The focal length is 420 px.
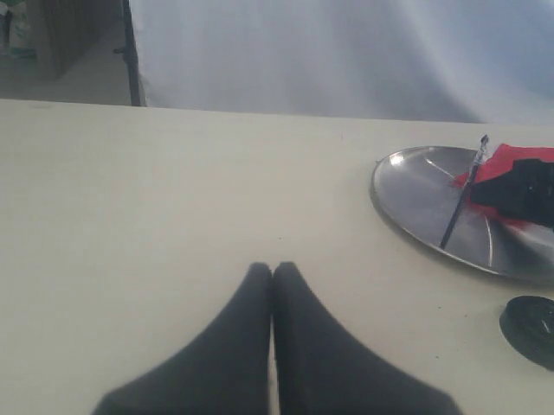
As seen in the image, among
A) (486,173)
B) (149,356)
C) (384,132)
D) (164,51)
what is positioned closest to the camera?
(149,356)

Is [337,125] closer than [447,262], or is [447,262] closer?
[447,262]

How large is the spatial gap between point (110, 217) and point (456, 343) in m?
0.333

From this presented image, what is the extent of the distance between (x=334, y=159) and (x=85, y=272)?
337mm

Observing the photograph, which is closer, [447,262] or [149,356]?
[149,356]

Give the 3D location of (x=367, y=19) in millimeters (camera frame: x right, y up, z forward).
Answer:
(187, 344, 873)

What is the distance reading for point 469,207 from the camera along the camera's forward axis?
0.483m

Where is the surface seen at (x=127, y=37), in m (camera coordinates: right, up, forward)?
(-0.298, 0.305, 0.868)

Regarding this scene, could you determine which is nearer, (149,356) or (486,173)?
(149,356)

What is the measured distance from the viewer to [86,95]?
2079 mm

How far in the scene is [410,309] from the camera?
0.358 metres

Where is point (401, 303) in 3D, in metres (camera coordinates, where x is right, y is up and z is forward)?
(0.107, -0.097, 0.363)

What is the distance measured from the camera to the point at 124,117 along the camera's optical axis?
2.066ft

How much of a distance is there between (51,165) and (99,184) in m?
0.077

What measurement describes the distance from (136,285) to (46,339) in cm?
7.3

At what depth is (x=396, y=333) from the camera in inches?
13.20

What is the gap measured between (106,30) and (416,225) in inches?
126.00

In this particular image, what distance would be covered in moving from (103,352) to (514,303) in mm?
321

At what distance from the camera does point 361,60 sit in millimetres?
916

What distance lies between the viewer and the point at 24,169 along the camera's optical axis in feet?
1.619

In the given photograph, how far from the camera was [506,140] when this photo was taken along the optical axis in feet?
2.259

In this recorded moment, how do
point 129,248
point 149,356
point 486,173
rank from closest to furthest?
1. point 149,356
2. point 129,248
3. point 486,173

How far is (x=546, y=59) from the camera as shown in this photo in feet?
2.959
